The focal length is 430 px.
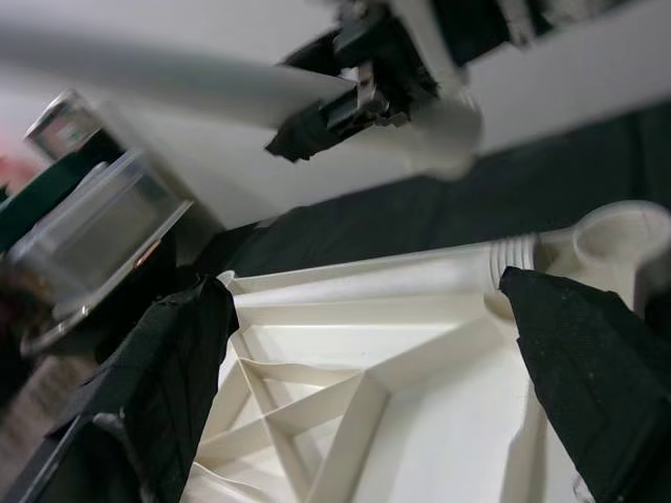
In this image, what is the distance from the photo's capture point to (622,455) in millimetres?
65

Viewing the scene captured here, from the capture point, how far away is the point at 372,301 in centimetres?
37.6

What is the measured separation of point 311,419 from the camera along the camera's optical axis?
1.085 feet

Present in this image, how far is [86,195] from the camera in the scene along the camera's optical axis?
728 mm

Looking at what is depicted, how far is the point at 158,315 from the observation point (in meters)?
0.078

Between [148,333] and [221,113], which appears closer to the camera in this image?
[148,333]

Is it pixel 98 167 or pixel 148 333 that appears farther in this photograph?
pixel 98 167

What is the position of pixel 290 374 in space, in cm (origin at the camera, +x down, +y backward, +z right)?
(11.3, -39.1, -4.5)

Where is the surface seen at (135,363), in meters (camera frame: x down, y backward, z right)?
(0.017, -0.066, -0.032)

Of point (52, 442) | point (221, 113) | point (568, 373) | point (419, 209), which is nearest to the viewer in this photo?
point (52, 442)

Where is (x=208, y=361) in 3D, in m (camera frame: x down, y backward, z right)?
(0.023, -0.087, -0.027)

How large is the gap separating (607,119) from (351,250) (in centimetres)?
30.2

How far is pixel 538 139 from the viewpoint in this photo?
0.469 metres

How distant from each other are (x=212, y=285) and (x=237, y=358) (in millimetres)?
373

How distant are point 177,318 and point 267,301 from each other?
1.404 feet

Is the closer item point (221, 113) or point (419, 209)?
point (221, 113)

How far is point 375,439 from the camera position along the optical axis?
0.297m

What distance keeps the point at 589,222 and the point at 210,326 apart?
28.2 centimetres

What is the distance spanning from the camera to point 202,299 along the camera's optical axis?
0.288 ft

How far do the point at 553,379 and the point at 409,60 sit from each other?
0.448 feet

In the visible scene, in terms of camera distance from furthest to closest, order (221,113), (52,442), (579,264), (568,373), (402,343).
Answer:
(402,343) > (579,264) > (221,113) > (568,373) > (52,442)

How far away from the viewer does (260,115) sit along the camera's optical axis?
212 millimetres

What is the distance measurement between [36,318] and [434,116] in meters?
0.988
